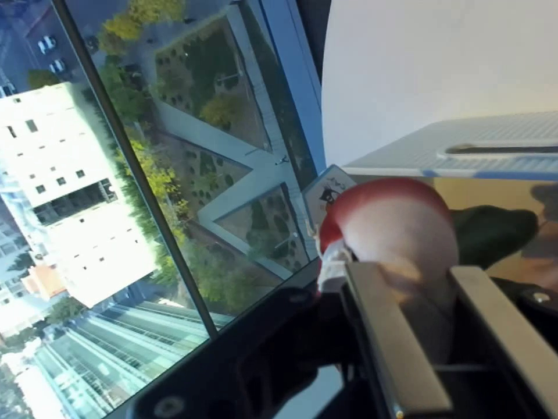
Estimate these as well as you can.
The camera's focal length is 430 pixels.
I'm checking: the spot at (379, 341) further than 20 centimetres from the camera?

no

which is nearer, the spot at (552, 313) or the spot at (429, 138)
Answer in a sentence.

Looking at the spot at (552, 313) and the spot at (429, 138), what sits nearer the lens is the spot at (552, 313).

From the camera, how far is the spot at (500, 332)? (Unit: cm) Answer in a sentence.

The camera depth at the spot at (500, 332) is 9.1 centimetres.

Give the depth of the spot at (184, 391) relative to the camera. (Unit: cm) Answer in a sentence.

The spot at (184, 391) has a depth from the camera of 8.6 centimetres.

